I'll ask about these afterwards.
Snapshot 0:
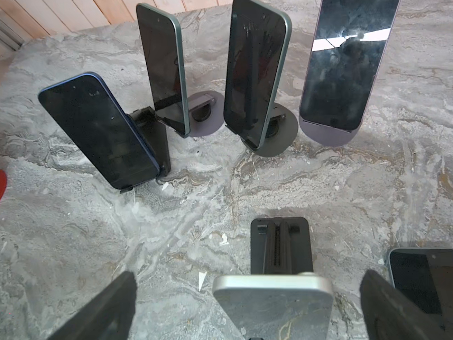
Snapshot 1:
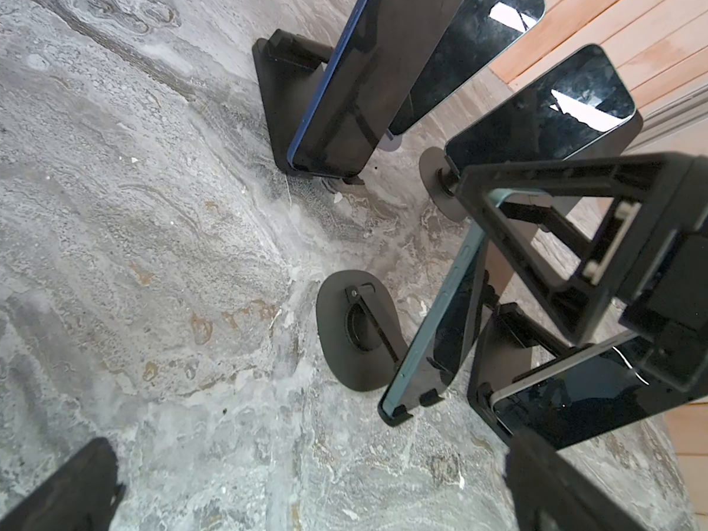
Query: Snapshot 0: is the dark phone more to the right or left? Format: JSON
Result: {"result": "left"}
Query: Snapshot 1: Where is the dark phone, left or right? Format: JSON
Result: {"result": "right"}
